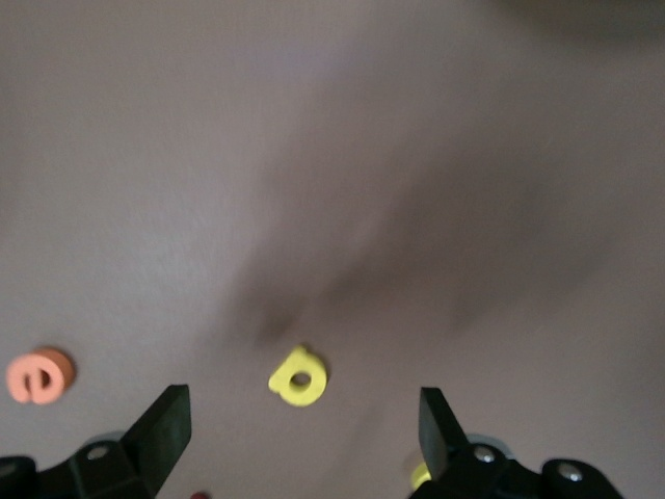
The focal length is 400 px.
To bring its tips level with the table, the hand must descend 41 mm.
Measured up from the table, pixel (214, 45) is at 0 mm.
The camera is 193 mm above the table.
